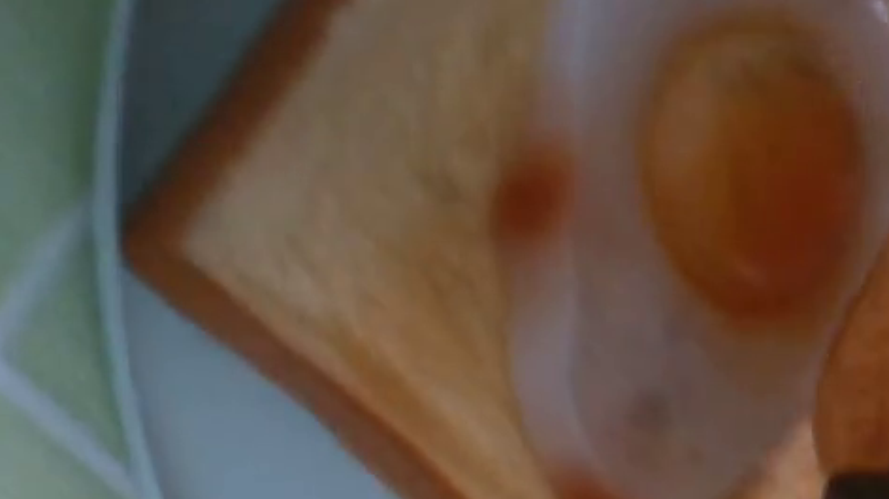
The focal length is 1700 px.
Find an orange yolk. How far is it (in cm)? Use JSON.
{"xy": [737, 179], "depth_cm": 21.9}
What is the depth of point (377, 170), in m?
0.190
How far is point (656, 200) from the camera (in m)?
0.212
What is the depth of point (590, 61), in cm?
20.7
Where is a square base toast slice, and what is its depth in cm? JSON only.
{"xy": [379, 234], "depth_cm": 19.0}
